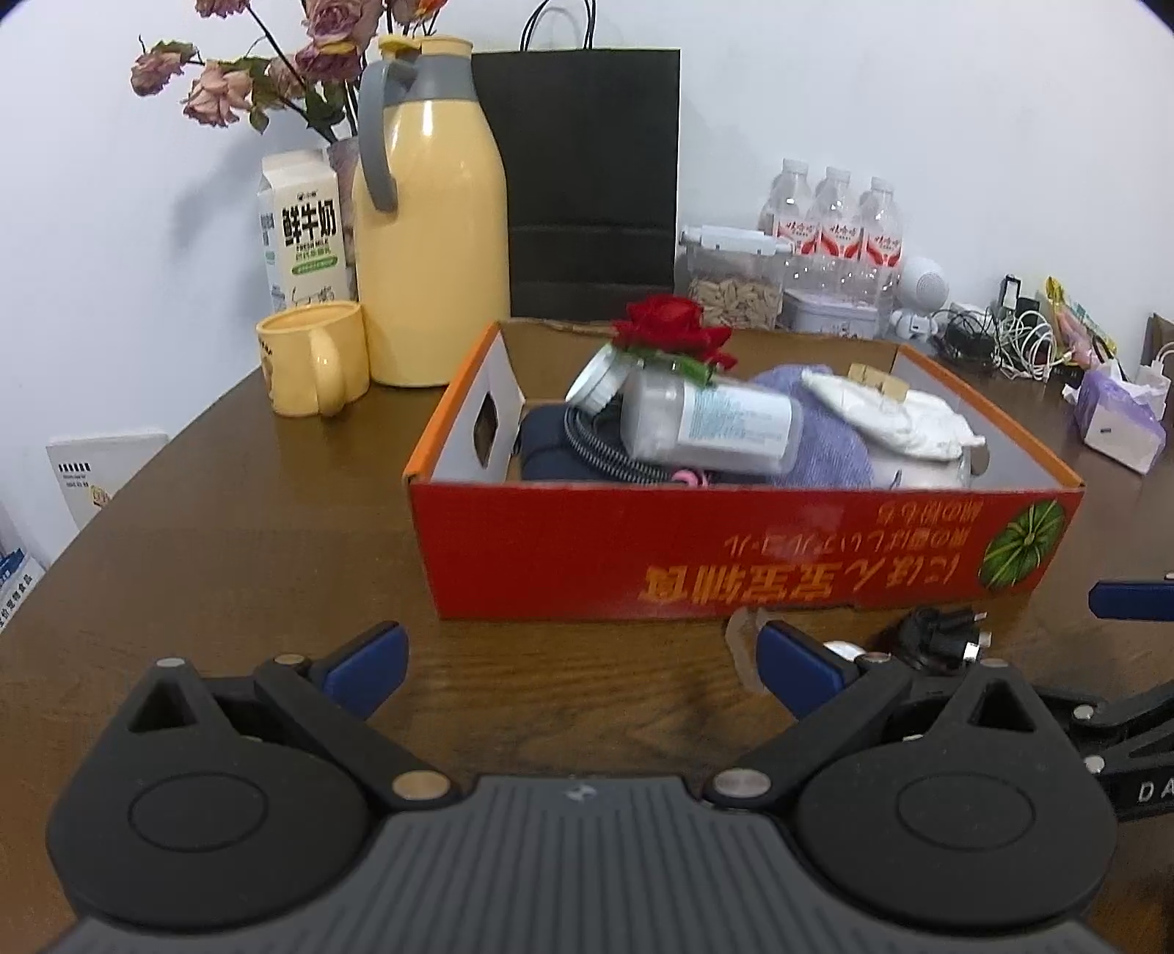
> Name the side of the white bottle seen at column 705, row 426 where the yellow thermos isn't, left or right.
Right.
> Cutting away the image from the top down, is the yellow thermos gone before the white bottle seen at column 705, row 426?
Yes.
> If this photo were flipped upside down, would the yellow thermos appear below the white bottle seen at column 705, row 426?
Yes.
> If you packed items into a bag while scanning the picture left to right, would the white bottle seen at column 705, row 426 go in after the yellow thermos?
Yes.
